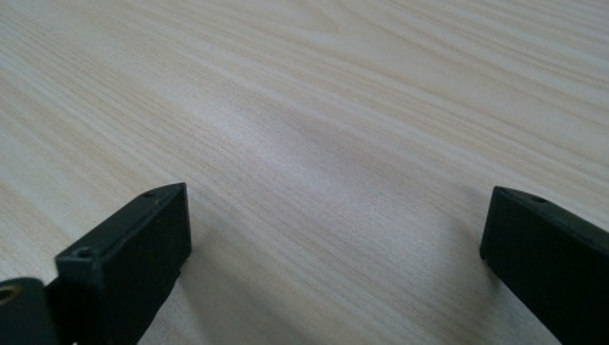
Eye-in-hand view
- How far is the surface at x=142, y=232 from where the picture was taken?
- 6.2 centimeters
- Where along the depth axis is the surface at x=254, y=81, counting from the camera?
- 13.1 centimeters
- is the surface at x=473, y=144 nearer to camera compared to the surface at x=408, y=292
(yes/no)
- No
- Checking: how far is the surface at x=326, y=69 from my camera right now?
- 13.4 centimeters
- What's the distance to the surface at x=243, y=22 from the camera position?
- 14.8 centimeters
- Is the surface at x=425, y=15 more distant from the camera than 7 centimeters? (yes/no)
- Yes
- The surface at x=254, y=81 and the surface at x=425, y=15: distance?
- 9.0 centimeters
